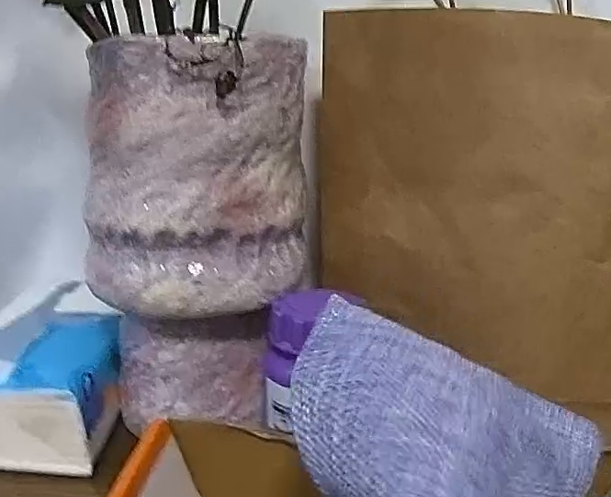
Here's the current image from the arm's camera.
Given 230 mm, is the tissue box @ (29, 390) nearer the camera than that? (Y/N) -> N
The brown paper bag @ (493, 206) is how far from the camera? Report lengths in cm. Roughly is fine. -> Approx. 36 cm
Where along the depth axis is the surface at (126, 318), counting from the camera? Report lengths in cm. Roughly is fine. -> Approx. 40 cm
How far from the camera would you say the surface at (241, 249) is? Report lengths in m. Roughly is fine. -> Approx. 0.36 m
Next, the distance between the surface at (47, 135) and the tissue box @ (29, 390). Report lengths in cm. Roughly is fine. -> Approx. 22 cm
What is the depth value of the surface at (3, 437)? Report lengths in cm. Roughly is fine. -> Approx. 37 cm
